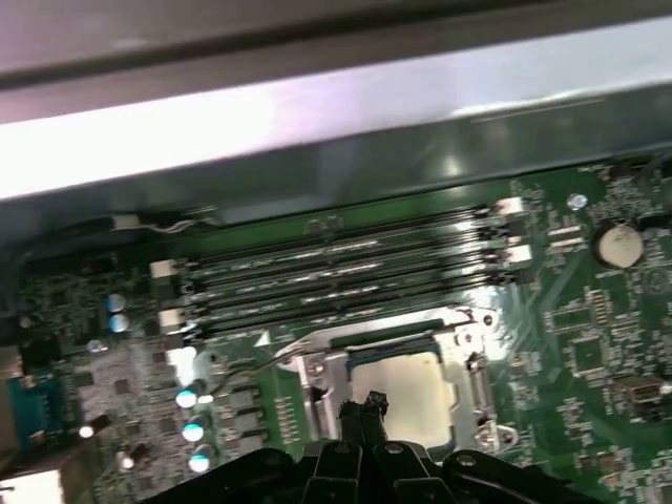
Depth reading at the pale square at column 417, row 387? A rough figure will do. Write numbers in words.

Eighteen centimetres.

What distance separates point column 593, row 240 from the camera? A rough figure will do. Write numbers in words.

Nineteen centimetres.

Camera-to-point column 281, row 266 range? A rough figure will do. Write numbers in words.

Nineteen centimetres.

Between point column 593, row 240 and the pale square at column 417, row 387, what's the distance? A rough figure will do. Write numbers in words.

Eleven centimetres.

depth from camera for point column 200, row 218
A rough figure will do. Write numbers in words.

Seventeen centimetres.

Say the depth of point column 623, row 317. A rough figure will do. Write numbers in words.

Twenty centimetres.

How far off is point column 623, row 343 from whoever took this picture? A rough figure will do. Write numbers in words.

Twenty centimetres.

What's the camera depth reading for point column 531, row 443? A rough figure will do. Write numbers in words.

Nineteen centimetres.

